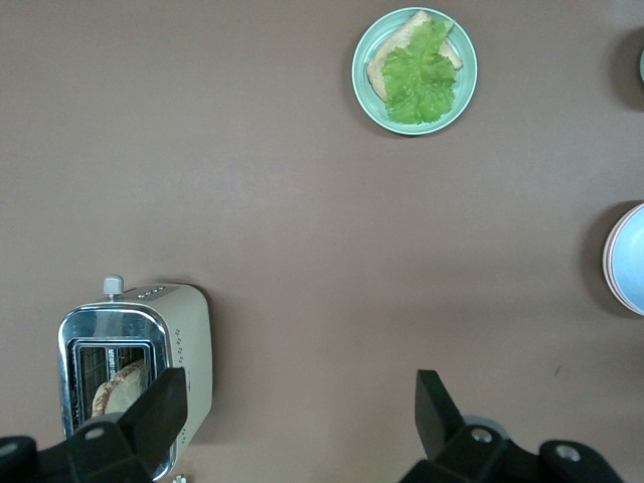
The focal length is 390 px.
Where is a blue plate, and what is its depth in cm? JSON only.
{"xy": [625, 246], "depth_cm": 63.4}
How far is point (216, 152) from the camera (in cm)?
65.5
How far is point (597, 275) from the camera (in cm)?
65.8
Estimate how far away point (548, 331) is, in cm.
66.9
